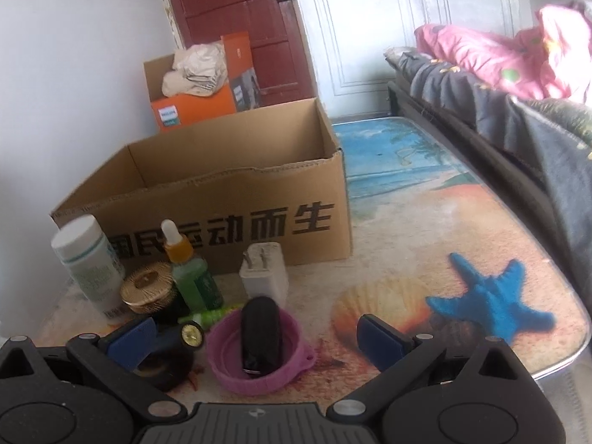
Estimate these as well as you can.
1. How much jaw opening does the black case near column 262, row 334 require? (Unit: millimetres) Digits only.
29
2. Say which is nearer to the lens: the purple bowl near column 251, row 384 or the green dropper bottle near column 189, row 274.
purple bowl
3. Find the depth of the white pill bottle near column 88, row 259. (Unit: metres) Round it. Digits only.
0.24
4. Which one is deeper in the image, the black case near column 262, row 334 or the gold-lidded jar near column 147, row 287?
gold-lidded jar
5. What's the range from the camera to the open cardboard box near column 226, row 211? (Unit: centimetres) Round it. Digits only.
26
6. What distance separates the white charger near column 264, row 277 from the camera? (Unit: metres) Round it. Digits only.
0.23
